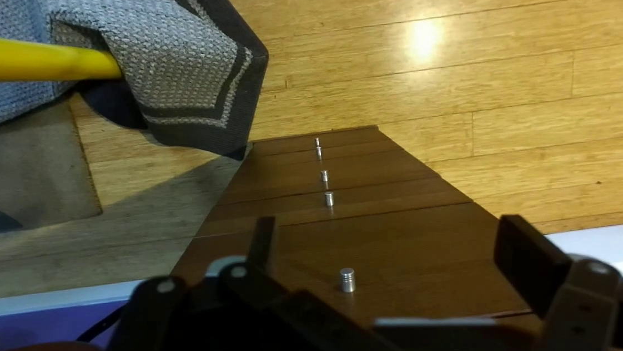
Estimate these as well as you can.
Question: For this image, determine the depth of pixel (549, 247).
Answer: 12.8 cm.

Question: Please determine how far apart pixel (130, 221) and pixel (458, 163) are.
Answer: 104.1 cm.

Question: Estimate the distance between the camera and pixel (10, 216).
Answer: 127.9 cm.

Question: Estimate how far from the lens pixel (132, 121) is.
Answer: 119.2 cm.

Question: Range to pixel (257, 41)?
Answer: 113.0 cm.

